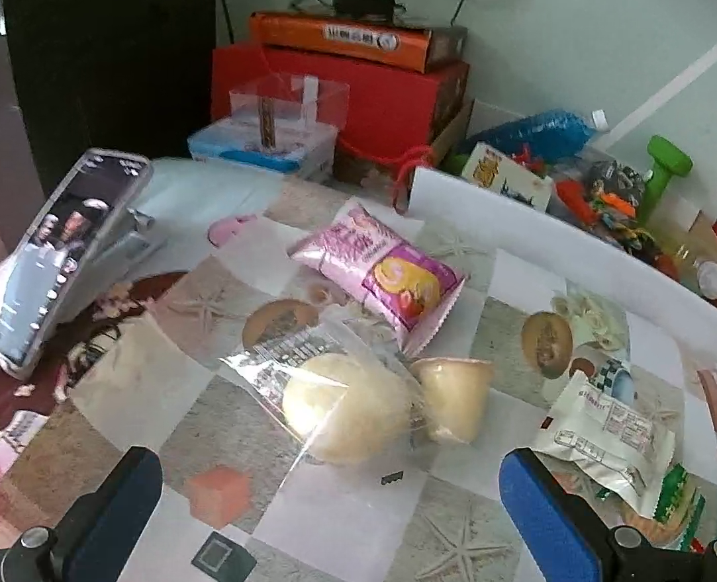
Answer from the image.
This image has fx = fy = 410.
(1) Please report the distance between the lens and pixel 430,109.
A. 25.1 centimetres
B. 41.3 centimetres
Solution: B.
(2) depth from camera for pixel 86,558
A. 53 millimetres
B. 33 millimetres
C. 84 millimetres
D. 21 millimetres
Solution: A.
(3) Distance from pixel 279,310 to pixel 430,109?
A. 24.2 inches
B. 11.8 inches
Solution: B.
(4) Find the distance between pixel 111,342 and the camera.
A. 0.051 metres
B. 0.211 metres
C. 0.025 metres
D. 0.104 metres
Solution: B.
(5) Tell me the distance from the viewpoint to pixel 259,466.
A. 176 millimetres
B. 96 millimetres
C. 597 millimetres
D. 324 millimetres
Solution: A.
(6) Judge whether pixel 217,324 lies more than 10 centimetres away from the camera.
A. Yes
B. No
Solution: A.
